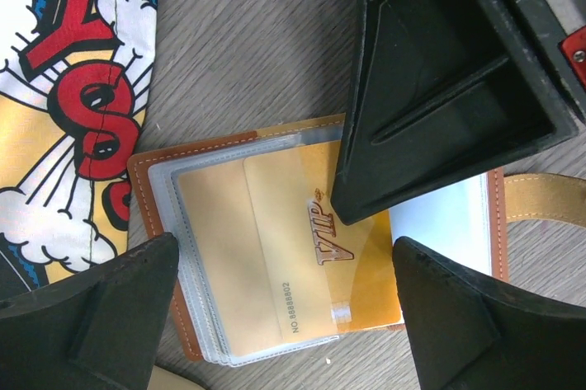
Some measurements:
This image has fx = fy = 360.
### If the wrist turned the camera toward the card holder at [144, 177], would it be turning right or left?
left

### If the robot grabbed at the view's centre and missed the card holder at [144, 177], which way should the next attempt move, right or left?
left

